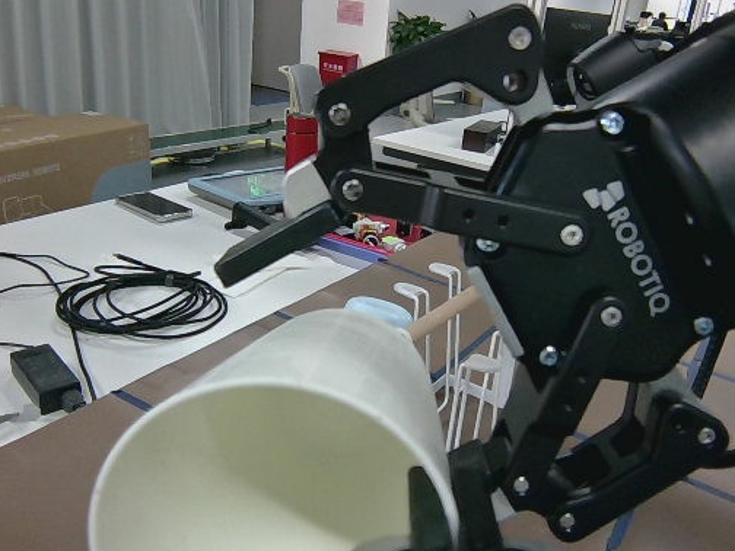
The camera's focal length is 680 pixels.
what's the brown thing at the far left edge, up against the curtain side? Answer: It's a cardboard box.
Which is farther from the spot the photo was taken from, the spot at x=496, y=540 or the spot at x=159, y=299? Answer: spot at x=159, y=299
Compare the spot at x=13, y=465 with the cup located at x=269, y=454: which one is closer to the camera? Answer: cup located at x=269, y=454
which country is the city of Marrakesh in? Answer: Marrakesh is in Morocco.
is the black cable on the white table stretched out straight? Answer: No, it's coiled up.
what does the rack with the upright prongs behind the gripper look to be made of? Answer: It looks like white-coated metal wire.
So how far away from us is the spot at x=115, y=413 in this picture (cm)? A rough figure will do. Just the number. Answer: 66
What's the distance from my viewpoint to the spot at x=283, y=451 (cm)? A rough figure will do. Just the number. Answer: 21
